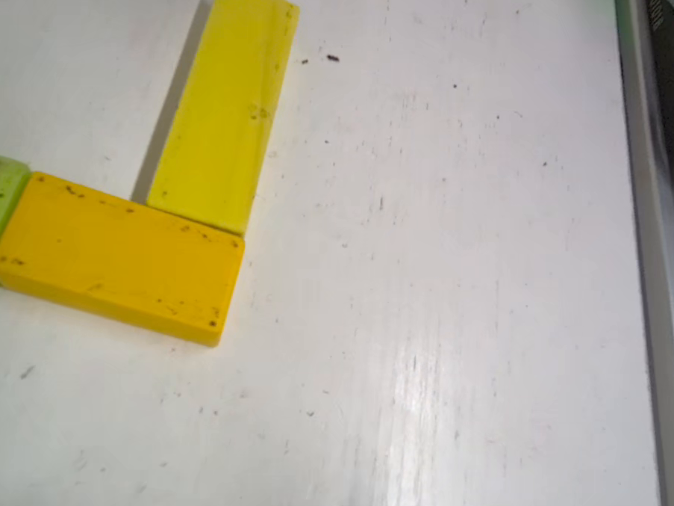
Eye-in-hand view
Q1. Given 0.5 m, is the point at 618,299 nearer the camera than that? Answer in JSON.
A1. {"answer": true}

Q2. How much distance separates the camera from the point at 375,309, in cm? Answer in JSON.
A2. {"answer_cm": 16.6}

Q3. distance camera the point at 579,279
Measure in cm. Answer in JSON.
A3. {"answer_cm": 19.7}

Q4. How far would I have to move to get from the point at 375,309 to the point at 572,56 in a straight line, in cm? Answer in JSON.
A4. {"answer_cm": 16.8}

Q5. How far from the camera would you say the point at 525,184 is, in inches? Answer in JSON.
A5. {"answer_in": 8.2}

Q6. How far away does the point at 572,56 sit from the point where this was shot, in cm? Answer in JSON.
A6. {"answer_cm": 25.2}

